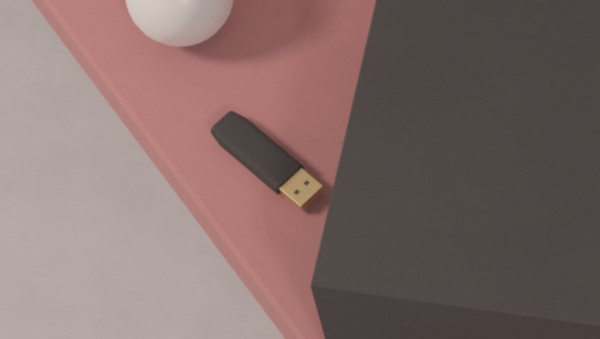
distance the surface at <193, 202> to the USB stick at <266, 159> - 3.4 centimeters.
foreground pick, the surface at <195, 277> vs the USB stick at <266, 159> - The USB stick at <266, 159>.
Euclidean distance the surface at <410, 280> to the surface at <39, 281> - 84.6 centimeters.
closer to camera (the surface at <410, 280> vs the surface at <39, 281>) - The surface at <410, 280>.
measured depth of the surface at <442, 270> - 72.4 centimeters.
